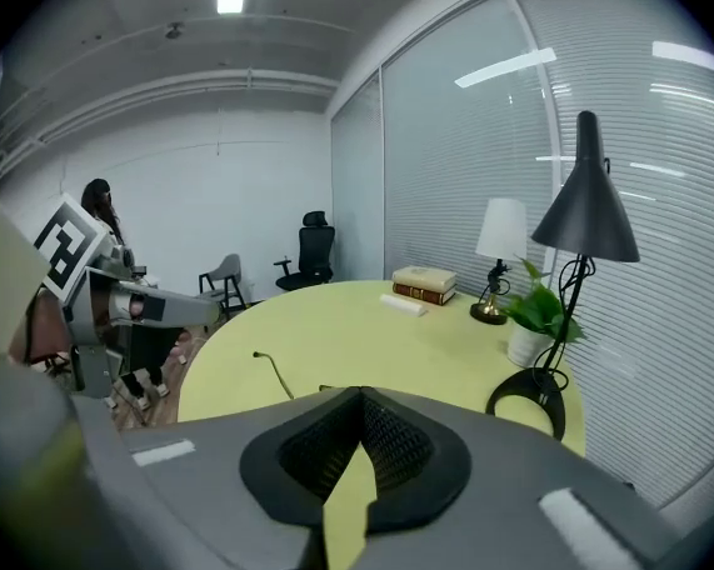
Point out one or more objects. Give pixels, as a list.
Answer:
- glasses (274, 373)

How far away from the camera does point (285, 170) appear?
2.066 meters

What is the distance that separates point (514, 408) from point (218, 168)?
2928 mm

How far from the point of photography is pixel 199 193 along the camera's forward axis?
5.687ft

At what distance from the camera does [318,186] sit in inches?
88.81

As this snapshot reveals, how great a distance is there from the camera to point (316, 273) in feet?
7.500

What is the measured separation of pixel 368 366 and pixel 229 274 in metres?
1.991

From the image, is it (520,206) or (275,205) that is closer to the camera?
(520,206)

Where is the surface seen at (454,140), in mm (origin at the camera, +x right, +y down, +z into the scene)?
(491, -742, 761)

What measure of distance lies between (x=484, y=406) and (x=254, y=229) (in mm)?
2535

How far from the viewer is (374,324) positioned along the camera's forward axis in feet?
1.782

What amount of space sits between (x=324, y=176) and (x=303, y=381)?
8.245ft

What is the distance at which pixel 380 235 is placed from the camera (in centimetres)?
150.0

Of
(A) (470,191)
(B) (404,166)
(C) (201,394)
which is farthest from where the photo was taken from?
(B) (404,166)

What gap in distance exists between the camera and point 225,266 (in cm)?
182.8

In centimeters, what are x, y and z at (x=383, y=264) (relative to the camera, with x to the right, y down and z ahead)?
(21.6, -17.1, 153.6)

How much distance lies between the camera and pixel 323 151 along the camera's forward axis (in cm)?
215.8

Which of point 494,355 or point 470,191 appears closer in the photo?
point 494,355
